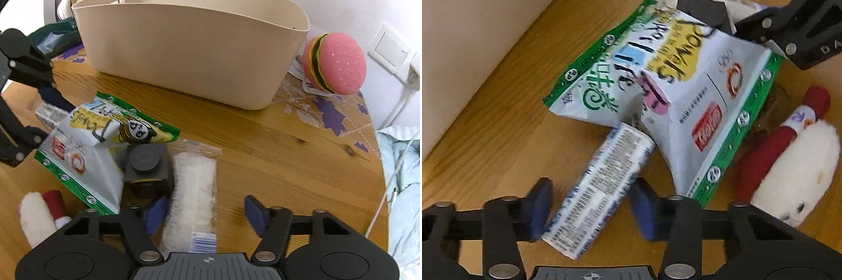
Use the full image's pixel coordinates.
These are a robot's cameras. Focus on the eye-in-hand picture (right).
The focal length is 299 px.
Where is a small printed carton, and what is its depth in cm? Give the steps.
Location: (599, 193)
Edge pixels: (557, 251), (640, 131)
Size in pixels = √((640 - 557)² + (251 - 131)²) = 146 px
True size ≈ 6.3 cm
Distance = focal length × true size / size in pixels = 299 × 6.3 / 146 = 12.9 cm
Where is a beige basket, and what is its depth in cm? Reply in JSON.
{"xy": [453, 20], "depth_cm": 13.0}
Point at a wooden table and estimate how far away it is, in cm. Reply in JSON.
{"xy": [497, 132], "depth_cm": 18.2}
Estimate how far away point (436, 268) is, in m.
0.06
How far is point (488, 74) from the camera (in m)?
0.19
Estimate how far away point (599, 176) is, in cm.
12.1
